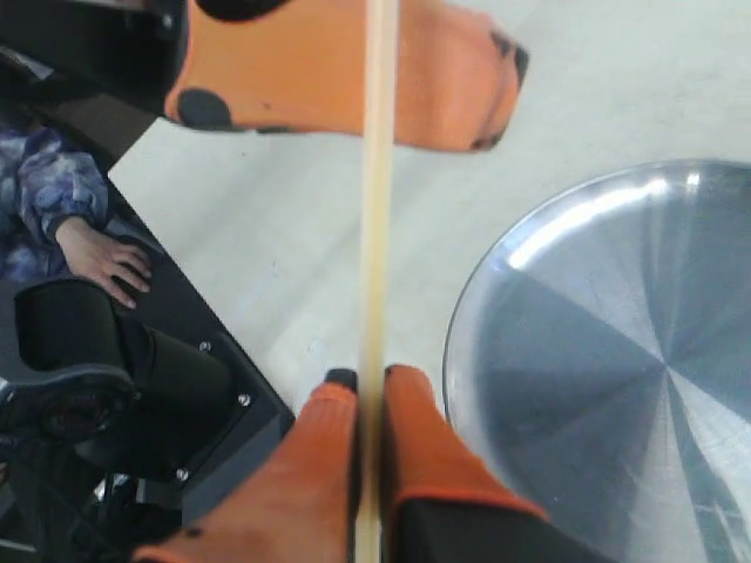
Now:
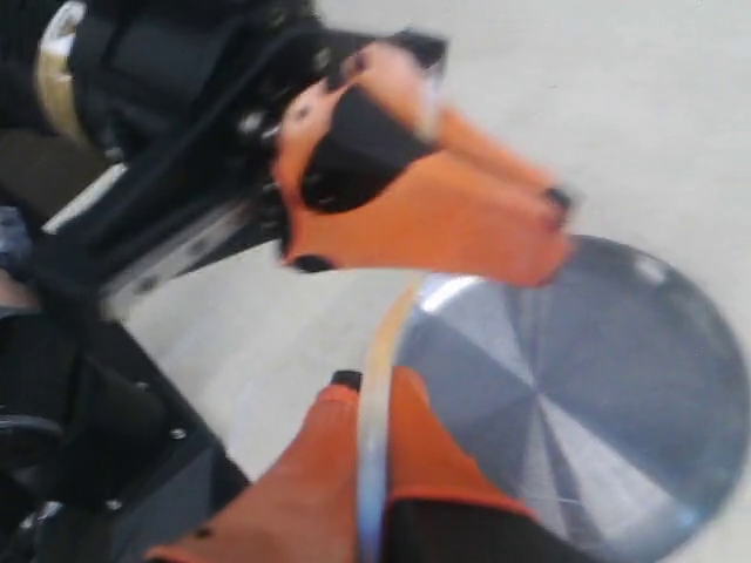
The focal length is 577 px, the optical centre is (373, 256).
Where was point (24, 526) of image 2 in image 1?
[97, 493]
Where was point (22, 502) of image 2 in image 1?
[89, 472]
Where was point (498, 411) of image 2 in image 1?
[613, 387]
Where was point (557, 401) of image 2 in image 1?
[695, 378]
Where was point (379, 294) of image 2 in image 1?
[460, 243]
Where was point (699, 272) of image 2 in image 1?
out of view
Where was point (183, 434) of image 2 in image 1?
[248, 401]
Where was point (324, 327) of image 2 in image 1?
[397, 282]
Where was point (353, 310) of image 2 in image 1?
[430, 261]
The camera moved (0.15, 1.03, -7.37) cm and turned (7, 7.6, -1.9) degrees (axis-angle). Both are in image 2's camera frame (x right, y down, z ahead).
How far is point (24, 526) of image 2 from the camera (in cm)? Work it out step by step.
In image 1: (97, 493)
Lens distortion: small
Corrected for the turn = (97, 493) rotated by (-7, -7.6, 1.9) degrees = (-36, 592)
Disparity in y = 592 − 526 = 66 px
Pixels from centre = 592 − 256 = 336 px
Depth = (focal length × move down − pixels from centre × move ahead) / disparity = (577 × 1.03 − 336 × (-7.37)) / 66 = (594.31 − (-2476.32)) / 66 = 3070.63 / 66 = 46.5 cm
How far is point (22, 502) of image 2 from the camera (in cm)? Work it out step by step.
In image 1: (89, 472)
Lens distortion: small
Corrected for the turn = (89, 472) rotated by (-7, -7.6, 1.9) degrees = (-44, 567)
Disparity in x = -44 − 22 = -66 px
Pixels from centre = -44 − 373 = -417 px
Depth = (focal length × move right − pixels from centre × move ahead) / disparity = (577 × 0.15 − (-417) × (-7.37)) / (-66) = (86.55 − 3073.29) / (-66) = -2986.74 / (-66) = 45.3 cm
